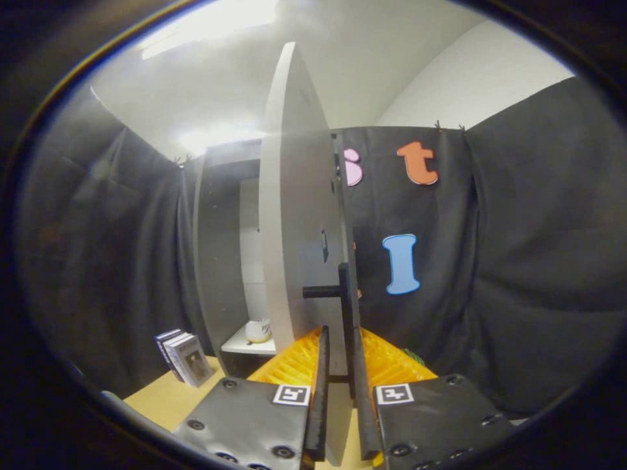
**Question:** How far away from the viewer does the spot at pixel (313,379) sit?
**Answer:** 0.078 metres.

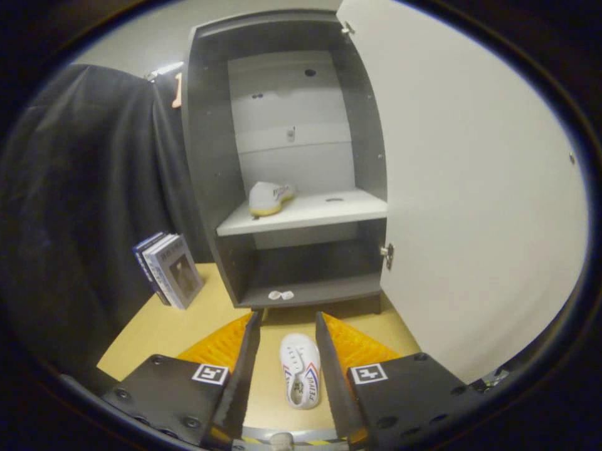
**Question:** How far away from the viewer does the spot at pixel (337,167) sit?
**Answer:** 0.601 metres.

